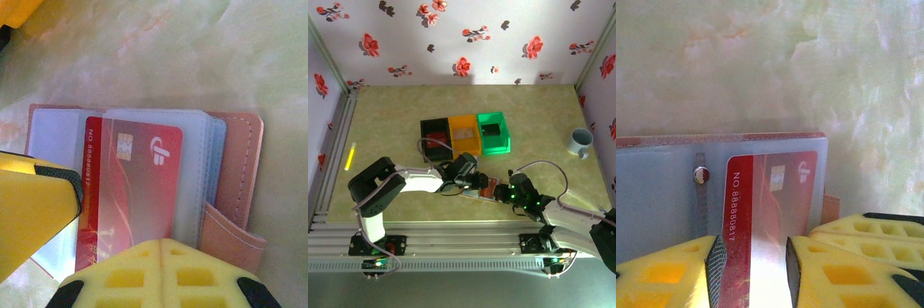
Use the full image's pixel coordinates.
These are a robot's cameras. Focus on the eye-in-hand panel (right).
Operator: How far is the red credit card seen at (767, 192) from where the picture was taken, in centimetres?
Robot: 10.3
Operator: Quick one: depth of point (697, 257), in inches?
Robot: 2.8
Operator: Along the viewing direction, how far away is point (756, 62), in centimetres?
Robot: 11.4
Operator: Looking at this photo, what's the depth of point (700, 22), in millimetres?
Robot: 94
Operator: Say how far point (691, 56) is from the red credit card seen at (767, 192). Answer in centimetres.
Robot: 6.1
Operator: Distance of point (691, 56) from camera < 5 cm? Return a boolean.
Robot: false
